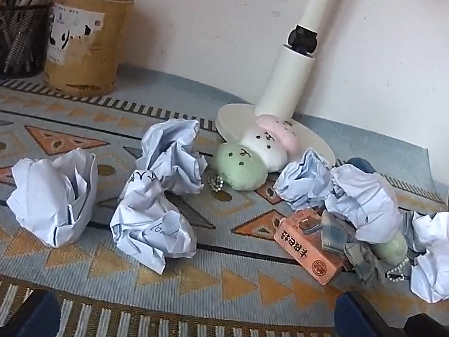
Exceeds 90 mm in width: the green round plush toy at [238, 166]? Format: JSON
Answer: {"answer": false}
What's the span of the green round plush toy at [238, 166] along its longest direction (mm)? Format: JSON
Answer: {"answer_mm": 50}
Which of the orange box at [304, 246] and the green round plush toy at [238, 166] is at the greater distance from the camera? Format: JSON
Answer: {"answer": "green round plush toy"}
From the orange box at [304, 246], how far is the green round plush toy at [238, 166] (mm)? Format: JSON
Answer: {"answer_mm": 88}
